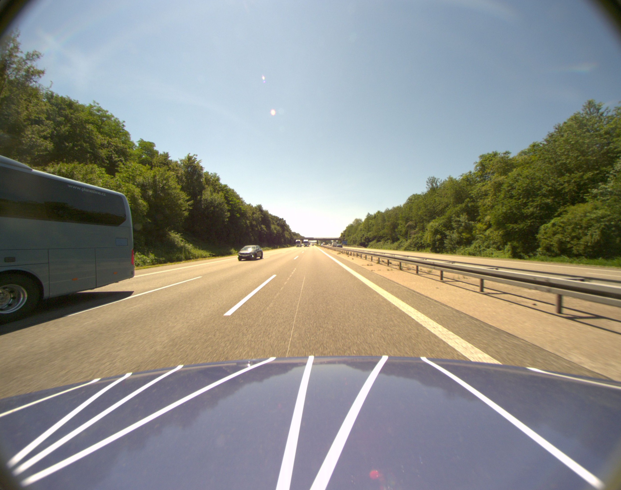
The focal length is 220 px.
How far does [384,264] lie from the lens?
621 inches

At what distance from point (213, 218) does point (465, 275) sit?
120 feet

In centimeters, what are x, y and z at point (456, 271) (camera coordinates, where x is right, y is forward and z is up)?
(460, 692, -77)

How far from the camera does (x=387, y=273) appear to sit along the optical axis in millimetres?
11375

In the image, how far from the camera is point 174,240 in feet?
95.7

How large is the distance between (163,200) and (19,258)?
24.3 m

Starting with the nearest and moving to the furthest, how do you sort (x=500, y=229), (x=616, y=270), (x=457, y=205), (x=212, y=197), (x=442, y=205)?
(x=616, y=270) → (x=500, y=229) → (x=212, y=197) → (x=457, y=205) → (x=442, y=205)

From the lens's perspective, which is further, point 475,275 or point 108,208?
point 108,208

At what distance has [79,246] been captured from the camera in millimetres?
5957

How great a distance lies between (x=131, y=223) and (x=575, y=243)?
3436cm

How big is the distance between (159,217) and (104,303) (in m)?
22.6

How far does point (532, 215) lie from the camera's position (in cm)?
2907

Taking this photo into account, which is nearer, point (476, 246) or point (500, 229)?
point (500, 229)

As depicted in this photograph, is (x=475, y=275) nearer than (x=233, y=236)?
Yes

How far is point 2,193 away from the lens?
453 cm

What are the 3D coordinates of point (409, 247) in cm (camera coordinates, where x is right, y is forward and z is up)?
(2687, 6005, -3)

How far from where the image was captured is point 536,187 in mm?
25621

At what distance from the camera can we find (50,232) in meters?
5.32

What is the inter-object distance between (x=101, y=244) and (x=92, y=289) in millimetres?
1333

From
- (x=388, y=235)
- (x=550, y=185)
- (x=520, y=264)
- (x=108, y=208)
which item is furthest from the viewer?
(x=388, y=235)

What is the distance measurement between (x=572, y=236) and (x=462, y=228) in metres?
18.8

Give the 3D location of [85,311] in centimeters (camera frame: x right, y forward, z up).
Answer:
(-607, 586, -171)

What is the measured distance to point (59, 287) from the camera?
549cm
